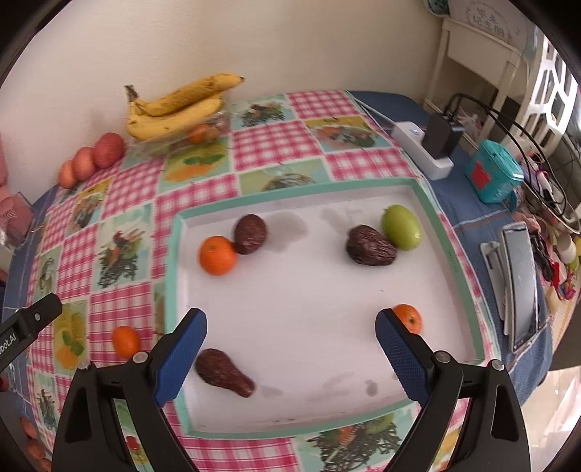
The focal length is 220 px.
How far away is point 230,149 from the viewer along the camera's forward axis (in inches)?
11.81

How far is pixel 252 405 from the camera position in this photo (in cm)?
15.9

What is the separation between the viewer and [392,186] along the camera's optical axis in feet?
0.793

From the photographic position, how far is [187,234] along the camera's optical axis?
0.236 m

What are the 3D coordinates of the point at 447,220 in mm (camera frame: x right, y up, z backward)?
(207, 39, -238)

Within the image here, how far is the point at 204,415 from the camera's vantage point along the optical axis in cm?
15.3

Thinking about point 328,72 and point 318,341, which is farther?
point 328,72

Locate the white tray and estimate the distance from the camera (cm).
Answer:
(363, 414), 13.9 cm

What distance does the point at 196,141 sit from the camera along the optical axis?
0.313 m

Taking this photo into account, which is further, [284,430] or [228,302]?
[228,302]

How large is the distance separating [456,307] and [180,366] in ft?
0.813

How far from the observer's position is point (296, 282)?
0.209 m

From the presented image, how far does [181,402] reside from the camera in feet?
0.460

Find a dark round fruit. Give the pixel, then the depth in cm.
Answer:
(250, 233), 20.1 cm

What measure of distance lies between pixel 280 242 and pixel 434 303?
0.575 ft

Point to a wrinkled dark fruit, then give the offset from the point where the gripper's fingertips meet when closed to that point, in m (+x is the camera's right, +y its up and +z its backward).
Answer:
[370, 246], offset (0.072, 0.040, -0.063)

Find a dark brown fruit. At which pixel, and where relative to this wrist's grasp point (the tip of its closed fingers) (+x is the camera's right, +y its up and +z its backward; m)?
(223, 371), offset (-0.053, -0.058, -0.021)

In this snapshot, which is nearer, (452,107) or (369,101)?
(452,107)

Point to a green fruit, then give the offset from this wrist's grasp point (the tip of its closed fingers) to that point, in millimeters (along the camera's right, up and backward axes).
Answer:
[401, 226], offset (107, 59, -67)

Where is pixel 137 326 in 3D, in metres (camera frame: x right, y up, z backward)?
(-0.168, -0.084, -0.194)

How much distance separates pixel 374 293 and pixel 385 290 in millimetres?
12

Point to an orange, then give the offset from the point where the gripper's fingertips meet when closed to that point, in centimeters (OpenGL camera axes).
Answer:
[408,318], offset (9.8, -2.1, -3.1)

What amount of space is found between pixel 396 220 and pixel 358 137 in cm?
17.7
